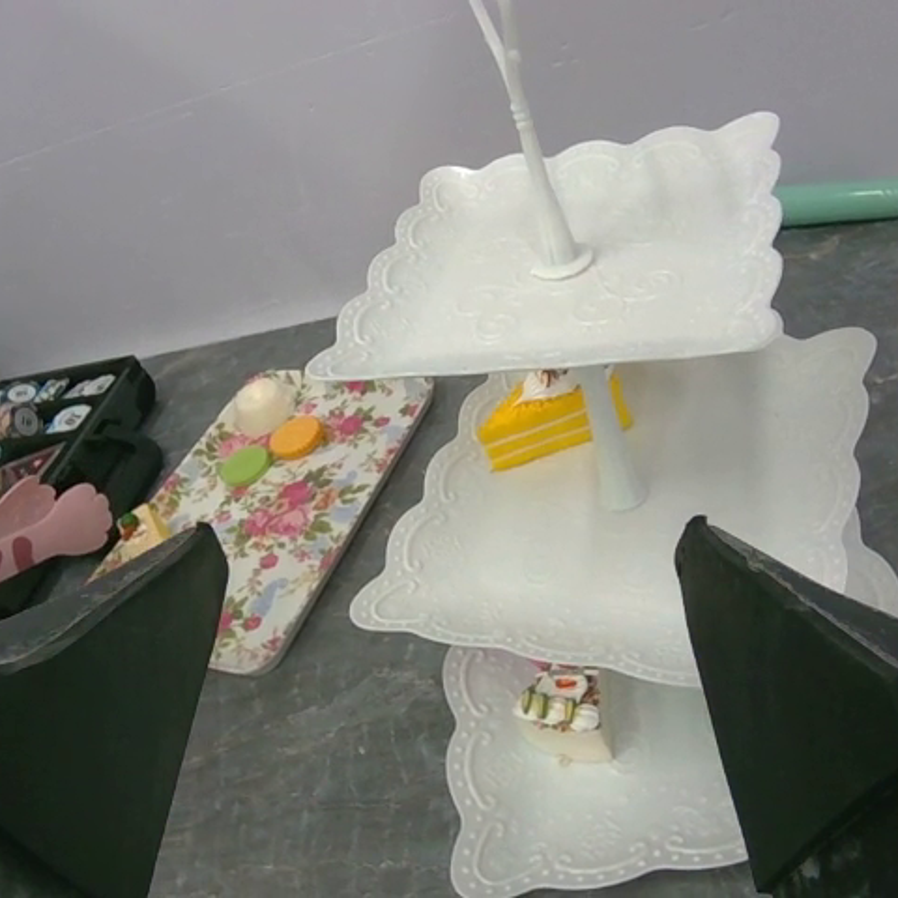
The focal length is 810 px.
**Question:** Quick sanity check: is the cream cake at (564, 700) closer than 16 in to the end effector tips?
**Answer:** yep

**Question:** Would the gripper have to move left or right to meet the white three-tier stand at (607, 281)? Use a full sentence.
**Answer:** Horizontally, the white three-tier stand at (607, 281) is offset from the gripper to the right.

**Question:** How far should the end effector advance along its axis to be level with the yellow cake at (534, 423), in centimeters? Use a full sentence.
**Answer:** Counting only the direction the gripper points, the yellow cake at (534, 423) is ahead of the jaw tips by 17.8 cm.

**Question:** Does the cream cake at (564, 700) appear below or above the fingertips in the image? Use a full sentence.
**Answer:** In the image, the cream cake at (564, 700) is below the fingertips.

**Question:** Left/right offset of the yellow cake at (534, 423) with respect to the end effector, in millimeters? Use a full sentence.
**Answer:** The TCP must translate sideways to align with the yellow cake at (534, 423), by 39 mm right.

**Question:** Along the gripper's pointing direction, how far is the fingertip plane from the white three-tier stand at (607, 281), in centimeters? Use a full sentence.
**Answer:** Looking down the gripper's axis, the fingertips are behind the white three-tier stand at (607, 281) by 13.6 cm.

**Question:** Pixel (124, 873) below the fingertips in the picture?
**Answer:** Yep.

